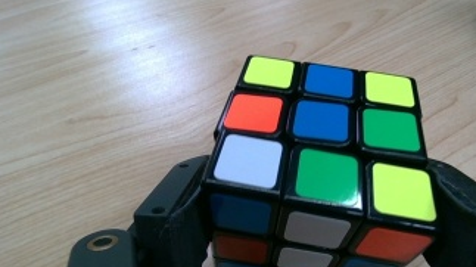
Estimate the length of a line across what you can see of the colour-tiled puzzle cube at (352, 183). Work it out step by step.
Real span ≈ 5.3 cm
Endpoints: (208, 164), (432, 194)
Apparent span = √((432 - 208)² + (194 - 164)²) = 226 px
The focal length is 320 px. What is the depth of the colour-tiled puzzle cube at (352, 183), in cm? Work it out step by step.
Depth = focal length · real span / apparent span = 320 · 5.3 / 226 = 7.5 cm
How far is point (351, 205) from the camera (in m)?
0.070
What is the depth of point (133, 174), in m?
0.142
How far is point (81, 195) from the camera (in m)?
0.135
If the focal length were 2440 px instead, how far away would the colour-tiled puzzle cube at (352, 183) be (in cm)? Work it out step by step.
Depth = focal length · real span / apparent span = 2440 · 5.3 / 226 = 57.2 cm
